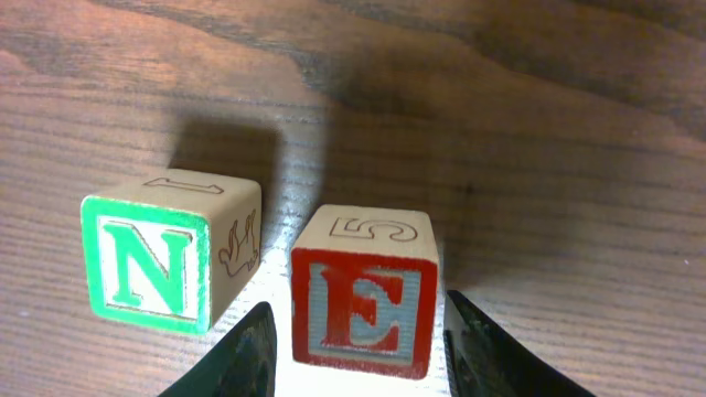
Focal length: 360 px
**Up or down from the gripper's aim in the wrist cam: how far to the block located at (170, 225)?
a) 0.034 m up
b) 0.034 m down**
a

**Gripper needs to go left or right to reach the block located at (170, 225)?
a) right
b) left**
b

